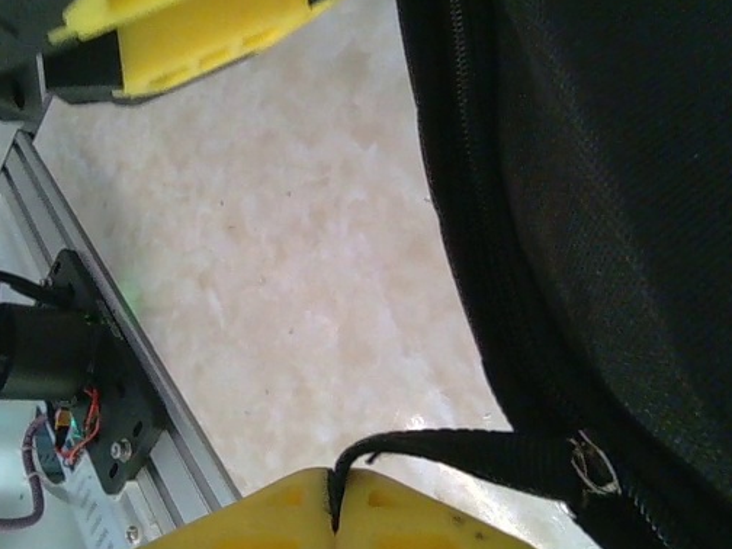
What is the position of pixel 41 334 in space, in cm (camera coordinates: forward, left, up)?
(34.5, 20.4, -3.8)

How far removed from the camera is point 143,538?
32.5cm

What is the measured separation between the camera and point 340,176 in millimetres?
285

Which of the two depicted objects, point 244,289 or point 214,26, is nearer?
point 214,26

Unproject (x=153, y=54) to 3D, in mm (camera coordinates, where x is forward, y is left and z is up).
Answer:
(122, 46, 48)

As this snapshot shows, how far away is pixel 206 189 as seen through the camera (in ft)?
1.152

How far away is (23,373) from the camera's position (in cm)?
33.6

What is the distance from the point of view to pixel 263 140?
327 millimetres

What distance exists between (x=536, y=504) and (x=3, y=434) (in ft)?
1.530

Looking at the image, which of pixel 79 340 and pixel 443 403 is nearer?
pixel 443 403

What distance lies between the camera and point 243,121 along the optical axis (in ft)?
1.121

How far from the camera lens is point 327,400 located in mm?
264

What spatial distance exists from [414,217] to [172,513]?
8.62 inches

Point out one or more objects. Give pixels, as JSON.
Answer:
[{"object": "thin black webbing strap", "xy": [450, 450]}]

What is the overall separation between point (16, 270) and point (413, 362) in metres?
0.439

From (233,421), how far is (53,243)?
0.284 meters

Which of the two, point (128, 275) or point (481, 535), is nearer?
point (481, 535)

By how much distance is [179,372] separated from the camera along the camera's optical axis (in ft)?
1.101
